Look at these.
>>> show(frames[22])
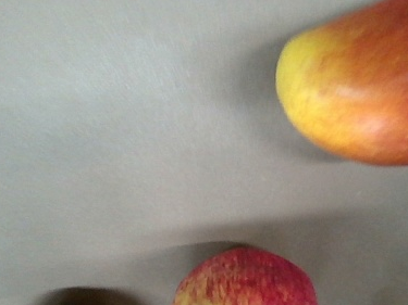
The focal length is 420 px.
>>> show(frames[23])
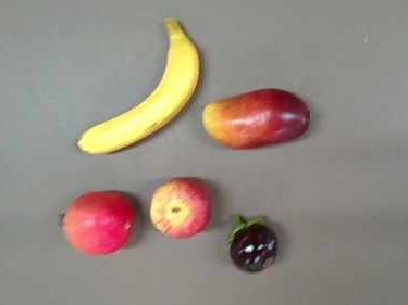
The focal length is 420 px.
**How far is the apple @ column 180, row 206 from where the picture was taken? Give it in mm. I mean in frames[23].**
479mm

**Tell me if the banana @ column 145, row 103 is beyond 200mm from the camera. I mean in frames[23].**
yep

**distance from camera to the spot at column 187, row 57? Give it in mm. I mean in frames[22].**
197mm

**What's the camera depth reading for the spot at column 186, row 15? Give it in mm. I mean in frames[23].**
529mm

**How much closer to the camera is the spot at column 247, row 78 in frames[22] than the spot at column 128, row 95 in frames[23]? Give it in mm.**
352mm

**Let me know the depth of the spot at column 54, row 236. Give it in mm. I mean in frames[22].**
226mm

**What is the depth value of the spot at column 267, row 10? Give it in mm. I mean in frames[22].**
188mm

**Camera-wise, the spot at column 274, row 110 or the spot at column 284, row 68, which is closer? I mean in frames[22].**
the spot at column 284, row 68

